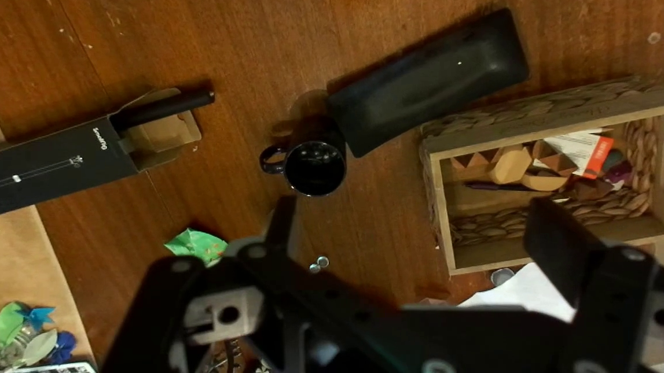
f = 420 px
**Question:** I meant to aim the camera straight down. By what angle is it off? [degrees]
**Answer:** 29

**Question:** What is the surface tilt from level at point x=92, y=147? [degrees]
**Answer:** 2

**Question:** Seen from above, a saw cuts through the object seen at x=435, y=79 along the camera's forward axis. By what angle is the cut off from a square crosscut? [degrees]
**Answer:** 28

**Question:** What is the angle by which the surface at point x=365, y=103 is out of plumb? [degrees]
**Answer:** 80

